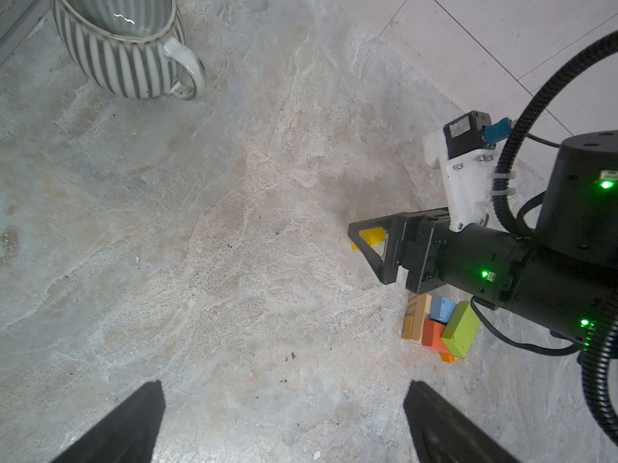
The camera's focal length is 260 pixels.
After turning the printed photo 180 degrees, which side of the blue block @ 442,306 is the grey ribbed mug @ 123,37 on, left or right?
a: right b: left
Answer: a
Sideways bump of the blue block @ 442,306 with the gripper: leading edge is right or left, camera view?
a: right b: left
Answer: a
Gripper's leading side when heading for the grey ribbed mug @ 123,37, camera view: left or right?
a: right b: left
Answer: b
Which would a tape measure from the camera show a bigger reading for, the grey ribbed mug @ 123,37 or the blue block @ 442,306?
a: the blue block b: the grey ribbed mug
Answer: a
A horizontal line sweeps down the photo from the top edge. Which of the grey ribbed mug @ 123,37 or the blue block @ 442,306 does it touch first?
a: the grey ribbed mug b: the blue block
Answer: a
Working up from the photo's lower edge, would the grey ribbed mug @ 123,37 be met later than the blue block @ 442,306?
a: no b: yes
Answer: b
